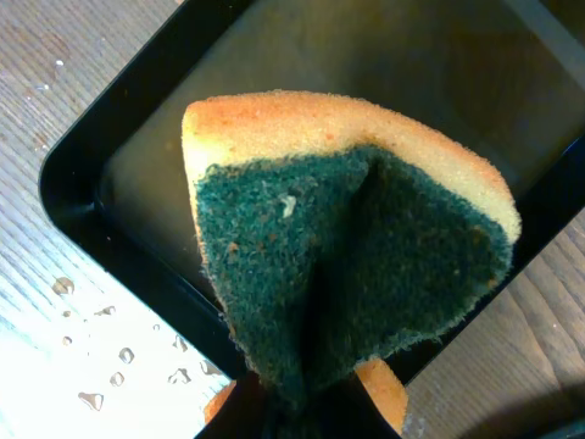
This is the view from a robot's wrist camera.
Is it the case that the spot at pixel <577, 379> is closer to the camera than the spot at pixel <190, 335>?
no

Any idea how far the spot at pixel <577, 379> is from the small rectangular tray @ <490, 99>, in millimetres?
171 millimetres

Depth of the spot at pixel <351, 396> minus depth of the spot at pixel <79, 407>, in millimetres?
-160 millimetres

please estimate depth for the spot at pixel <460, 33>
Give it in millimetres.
201 millimetres

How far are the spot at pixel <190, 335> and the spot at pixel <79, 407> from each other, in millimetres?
102 millimetres

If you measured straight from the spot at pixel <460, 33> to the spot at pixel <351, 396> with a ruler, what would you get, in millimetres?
200 millimetres

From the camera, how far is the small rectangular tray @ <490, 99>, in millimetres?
205 millimetres

